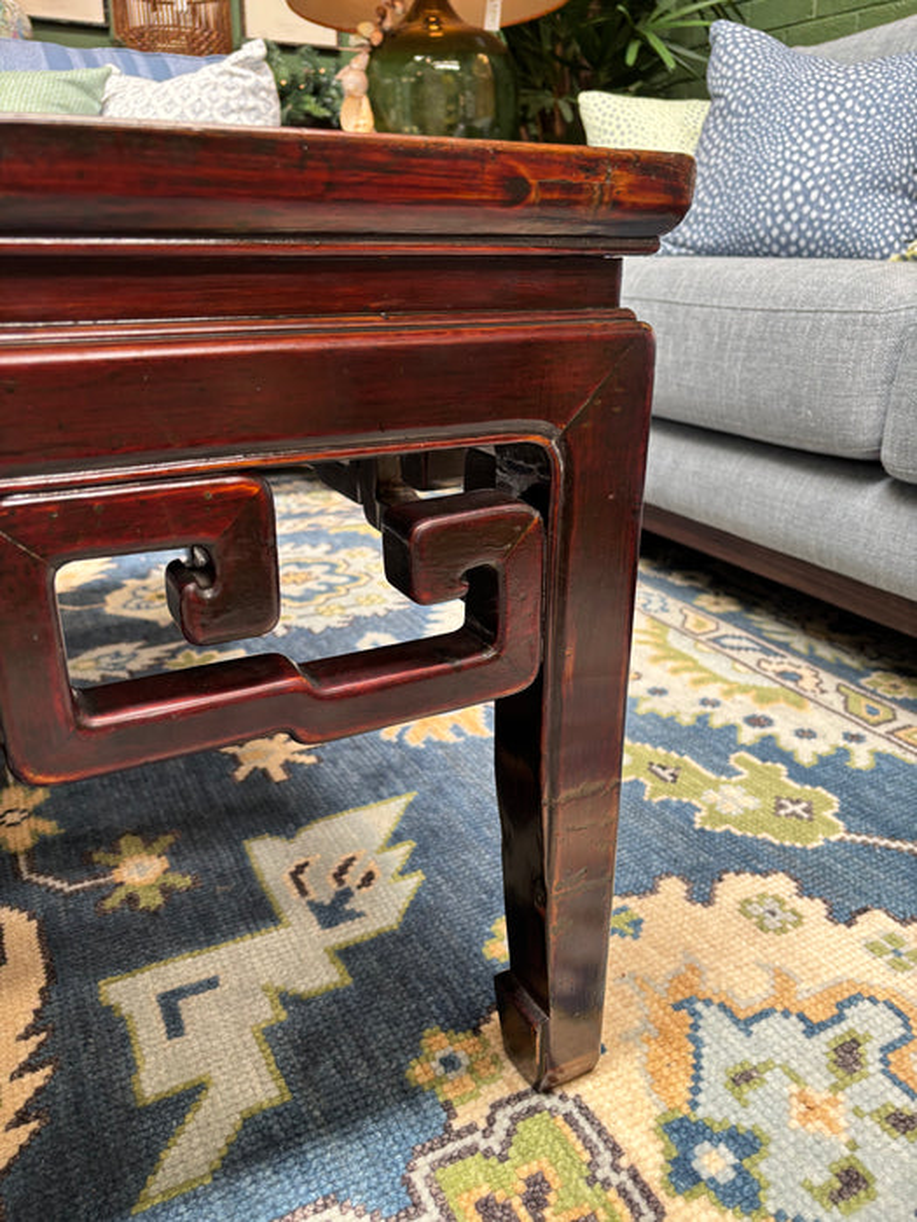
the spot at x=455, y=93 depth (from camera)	129 centimetres
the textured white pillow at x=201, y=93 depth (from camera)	292 centimetres
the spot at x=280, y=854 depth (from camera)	143 centimetres
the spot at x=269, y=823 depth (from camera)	150 centimetres
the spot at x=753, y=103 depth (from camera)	251 centimetres
